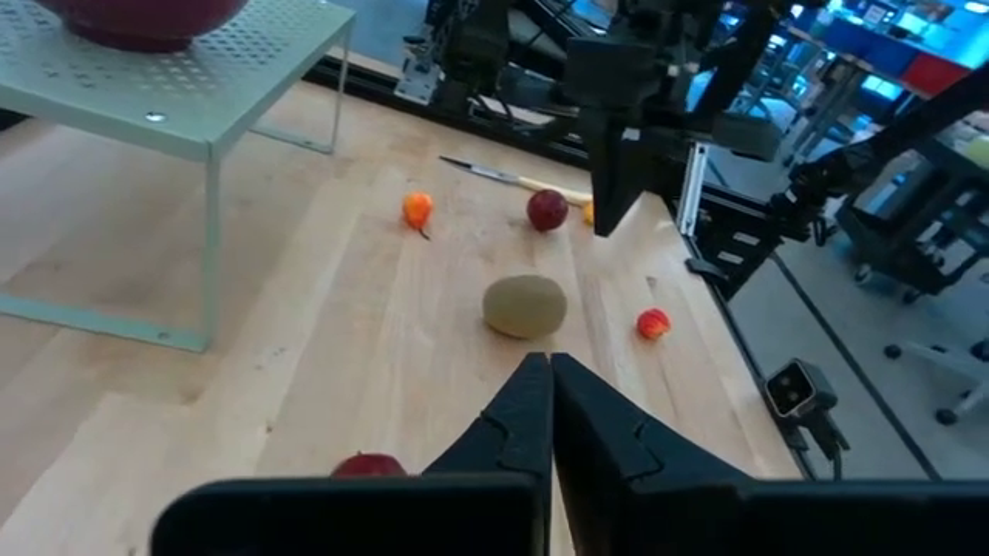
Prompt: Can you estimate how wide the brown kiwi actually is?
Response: approximately 7.0 cm

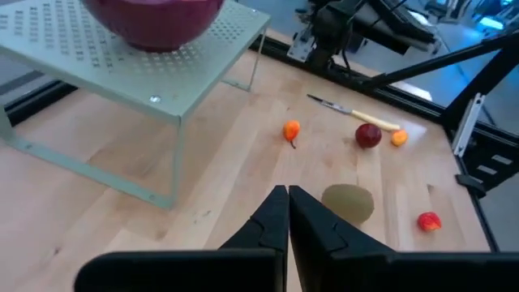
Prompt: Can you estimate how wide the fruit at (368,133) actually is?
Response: approximately 4.7 cm

